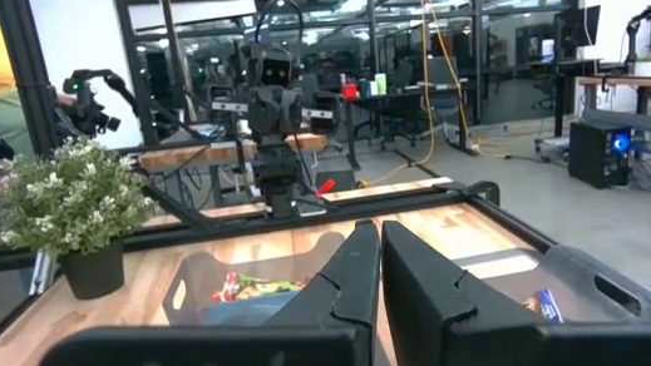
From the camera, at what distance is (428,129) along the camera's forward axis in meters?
5.11

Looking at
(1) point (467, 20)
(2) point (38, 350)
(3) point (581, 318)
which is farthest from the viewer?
(1) point (467, 20)

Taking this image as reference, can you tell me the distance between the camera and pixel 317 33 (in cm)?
466.9

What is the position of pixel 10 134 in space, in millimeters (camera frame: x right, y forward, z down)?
(-1365, 1841, -211)

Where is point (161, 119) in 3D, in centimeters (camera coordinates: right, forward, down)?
(-75.5, 192.7, -29.4)

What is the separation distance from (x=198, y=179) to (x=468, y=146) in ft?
11.20

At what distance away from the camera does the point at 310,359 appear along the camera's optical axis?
0.04 meters

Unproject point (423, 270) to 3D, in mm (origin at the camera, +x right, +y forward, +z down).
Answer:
(19, 77, 16)

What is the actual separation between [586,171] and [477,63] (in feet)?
6.88

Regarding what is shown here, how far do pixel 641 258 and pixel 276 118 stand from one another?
2.43 m

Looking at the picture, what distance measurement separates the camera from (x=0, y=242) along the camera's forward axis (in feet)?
1.71

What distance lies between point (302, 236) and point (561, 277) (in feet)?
1.41

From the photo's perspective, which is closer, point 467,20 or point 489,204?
point 489,204

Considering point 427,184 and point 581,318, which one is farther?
point 427,184

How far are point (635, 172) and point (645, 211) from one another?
2.267 ft

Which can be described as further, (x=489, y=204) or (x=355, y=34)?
(x=355, y=34)

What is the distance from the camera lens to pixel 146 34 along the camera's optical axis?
4.62m

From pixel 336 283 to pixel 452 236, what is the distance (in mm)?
632

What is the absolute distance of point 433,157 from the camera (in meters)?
4.80

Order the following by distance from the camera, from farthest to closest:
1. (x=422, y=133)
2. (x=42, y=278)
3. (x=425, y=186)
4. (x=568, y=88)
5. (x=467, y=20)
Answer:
1. (x=422, y=133)
2. (x=467, y=20)
3. (x=568, y=88)
4. (x=425, y=186)
5. (x=42, y=278)

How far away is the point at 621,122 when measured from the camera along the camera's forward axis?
124.70 inches

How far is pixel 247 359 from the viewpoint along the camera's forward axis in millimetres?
35

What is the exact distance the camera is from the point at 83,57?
2408 mm
